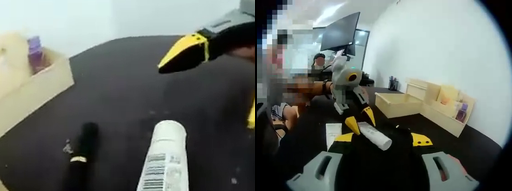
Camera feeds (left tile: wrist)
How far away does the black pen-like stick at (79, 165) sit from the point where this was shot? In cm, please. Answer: That's 15.4 centimetres.
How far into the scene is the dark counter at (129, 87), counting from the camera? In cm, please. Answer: The dark counter at (129, 87) sits about 29.9 centimetres away.
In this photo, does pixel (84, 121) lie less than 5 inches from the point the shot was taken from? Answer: no
